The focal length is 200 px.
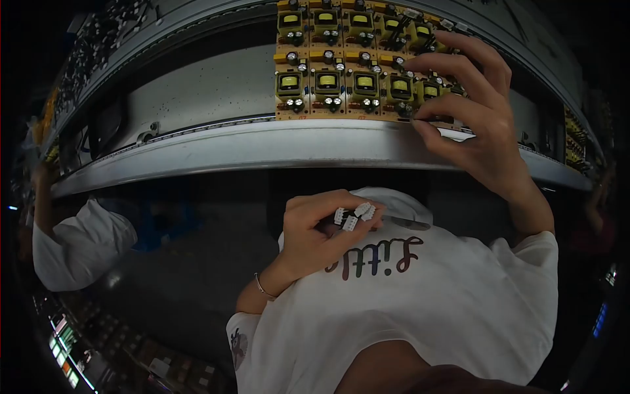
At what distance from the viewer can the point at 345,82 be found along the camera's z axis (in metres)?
0.176

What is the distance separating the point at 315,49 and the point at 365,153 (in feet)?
0.409

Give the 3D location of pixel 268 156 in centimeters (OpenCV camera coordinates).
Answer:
(-5.1, -4.8, 18.8)

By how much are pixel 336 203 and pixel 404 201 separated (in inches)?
9.98

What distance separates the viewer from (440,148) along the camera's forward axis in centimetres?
13.5

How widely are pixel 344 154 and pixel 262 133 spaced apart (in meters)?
0.083

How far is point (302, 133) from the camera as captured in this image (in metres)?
0.182

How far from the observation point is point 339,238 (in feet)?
0.546

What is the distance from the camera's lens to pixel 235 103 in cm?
27.3

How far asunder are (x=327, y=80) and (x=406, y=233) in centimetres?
19.1

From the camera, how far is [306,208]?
0.157 meters

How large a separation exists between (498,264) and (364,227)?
18.0cm

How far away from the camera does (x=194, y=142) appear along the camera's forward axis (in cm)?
18.3

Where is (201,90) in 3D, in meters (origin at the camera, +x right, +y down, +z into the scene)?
(-0.208, -0.201, 0.263)

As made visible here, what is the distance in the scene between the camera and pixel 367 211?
0.148 m

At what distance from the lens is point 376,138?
18.4 cm

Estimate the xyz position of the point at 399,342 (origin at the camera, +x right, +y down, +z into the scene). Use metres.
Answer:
(0.065, 0.113, 0.129)

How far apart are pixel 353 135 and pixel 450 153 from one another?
9.2 cm
